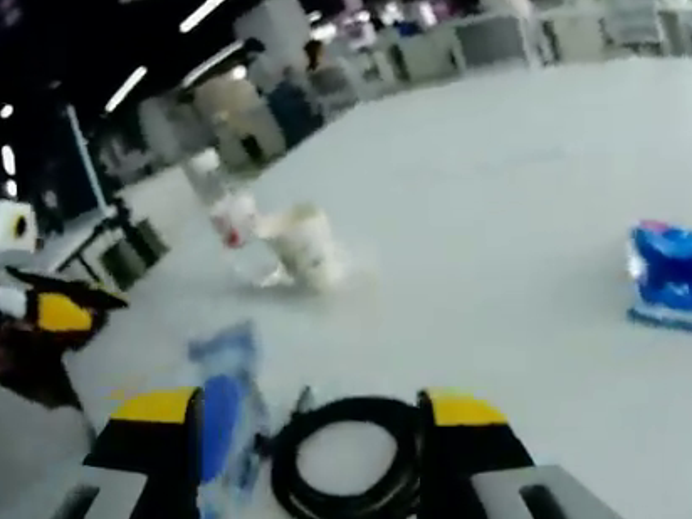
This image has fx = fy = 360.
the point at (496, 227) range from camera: 35 cm
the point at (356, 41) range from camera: 309 cm
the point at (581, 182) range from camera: 34 cm
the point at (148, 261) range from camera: 82 cm
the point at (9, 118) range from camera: 268 cm
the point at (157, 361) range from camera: 38 cm
